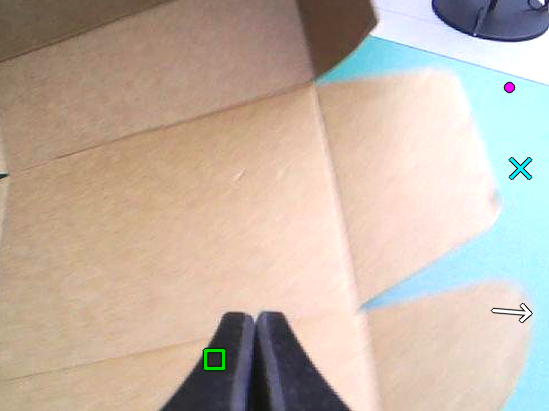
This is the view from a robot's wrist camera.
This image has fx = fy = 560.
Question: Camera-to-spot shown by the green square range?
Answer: 4 in

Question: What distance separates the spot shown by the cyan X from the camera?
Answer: 22 in

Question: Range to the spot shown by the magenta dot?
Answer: 26 in

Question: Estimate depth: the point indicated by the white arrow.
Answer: 18 in

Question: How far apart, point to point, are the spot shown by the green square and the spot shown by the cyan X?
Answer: 21 in

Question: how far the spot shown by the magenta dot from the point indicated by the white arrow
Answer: 12 in

